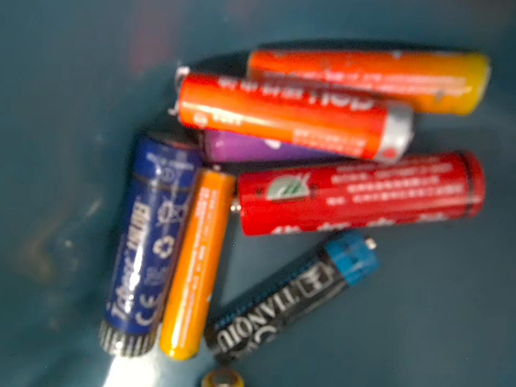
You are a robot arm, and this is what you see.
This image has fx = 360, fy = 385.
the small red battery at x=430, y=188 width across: 12 mm.
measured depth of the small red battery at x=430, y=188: 69 mm.
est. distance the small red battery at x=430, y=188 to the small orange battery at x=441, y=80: 18 mm.
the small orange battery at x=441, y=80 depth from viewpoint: 64 mm.
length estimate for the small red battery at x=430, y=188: 46 mm.
